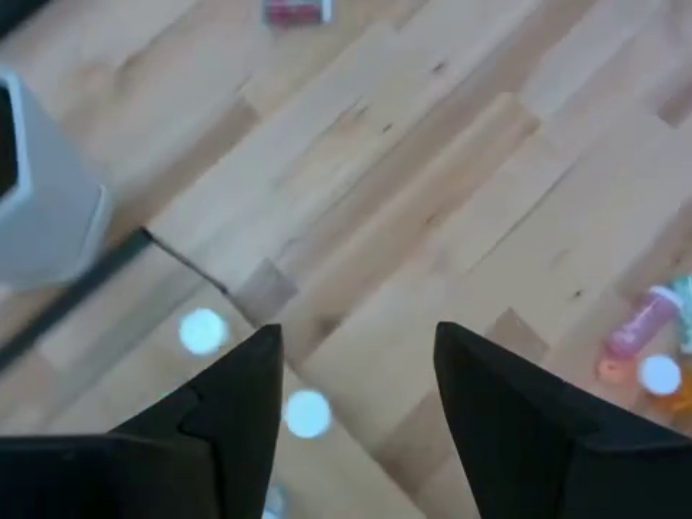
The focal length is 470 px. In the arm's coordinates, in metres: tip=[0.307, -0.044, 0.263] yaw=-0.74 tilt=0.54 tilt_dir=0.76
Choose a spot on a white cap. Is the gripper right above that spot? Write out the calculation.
White cap: pixel (659, 369)
Going straight down, the gripper lands at: (315, 351)
Gap right in the picture ≈ 0.234 m
Gap up in the picture ≈ -0.013 m
Picture right, in the arm's axes = (cos(yaw), sin(yaw)) = (cos(-0.74), sin(-0.74)) = (0.738, -0.674)
Picture up, in the arm's axes = (-sin(yaw), cos(yaw)) = (0.674, 0.738)
Move = gap right · picture right + gap up · picture up = 0.234 · (0.738, -0.674) + (-0.013) · (0.674, 0.738) = (0.164, -0.167) m
New position = tip + move = (0.307, -0.044) + (0.164, -0.167) = (0.471, -0.211) m
Length of the move = √(0.164² + (-0.167)²) = 0.234 m
Lined up (within 0.02 m)? 0.234 ≥ 0.02, so no
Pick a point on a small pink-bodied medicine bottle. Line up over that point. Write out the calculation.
Small pink-bodied medicine bottle: pixel (655, 312)
Going straight down, the gripper lands at: (315, 351)
Gap right in the picture ≈ 0.271 m
Gap up in the picture ≈ 0.029 m
Picture right, in the arm's axes = (cos(yaw), sin(yaw)) = (cos(-0.74), sin(-0.74)) = (0.738, -0.674)
Picture up, in the arm's axes = (-sin(yaw), cos(yaw)) = (0.674, 0.738)
Move = gap right · picture right + gap up · picture up = 0.271 · (0.738, -0.674) + 0.029 · (0.674, 0.738) = (0.220, -0.161) m
New position = tip + move = (0.307, -0.044) + (0.220, -0.161) = (0.527, -0.205) m
Length of the move = √(0.220² + (-0.161)²) = 0.273 m
Already lined up (within 0.02 m)? 0.273 ≥ 0.02, so no
